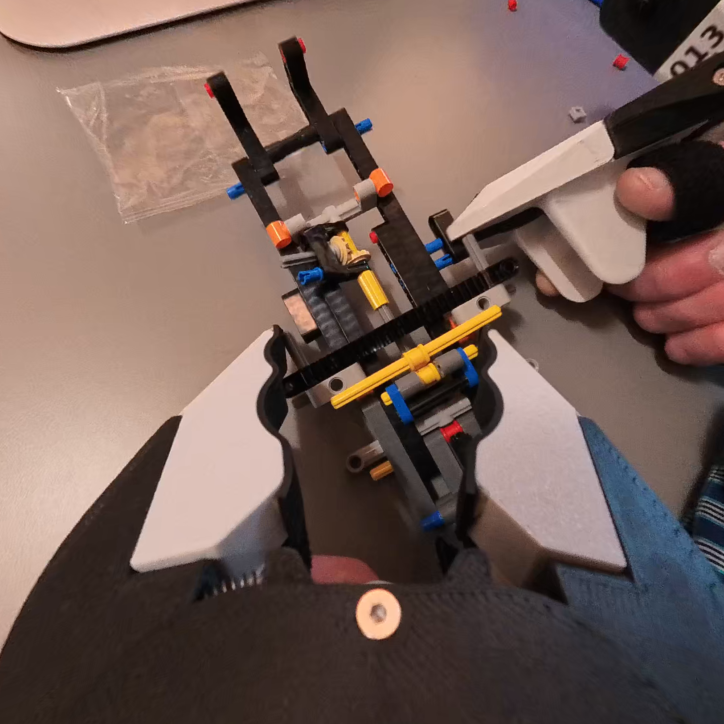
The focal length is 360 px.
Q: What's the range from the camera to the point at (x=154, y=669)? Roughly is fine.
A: ~5 cm
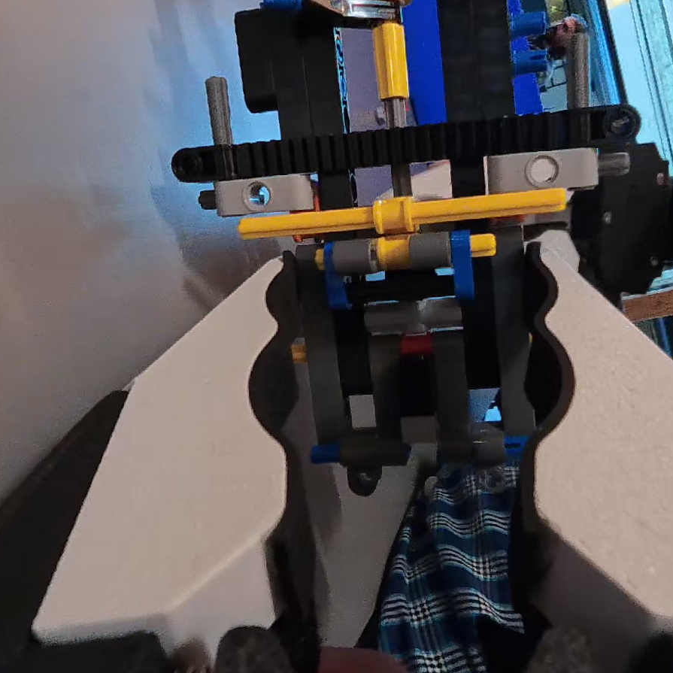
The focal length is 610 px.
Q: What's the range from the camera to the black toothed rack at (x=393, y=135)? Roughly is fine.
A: ~13 cm
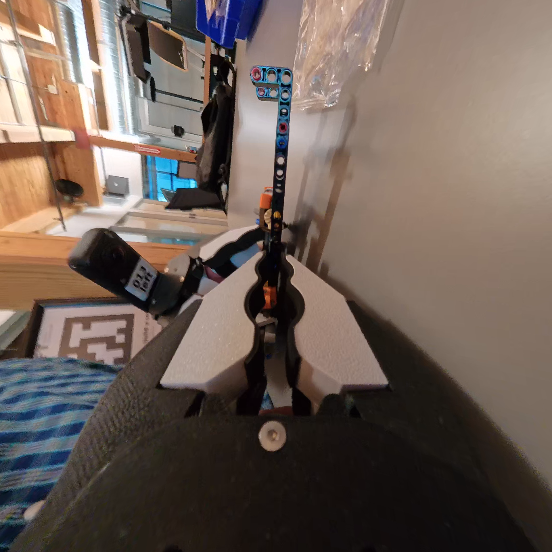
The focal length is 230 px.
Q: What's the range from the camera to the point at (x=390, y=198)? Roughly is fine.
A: ~10 cm
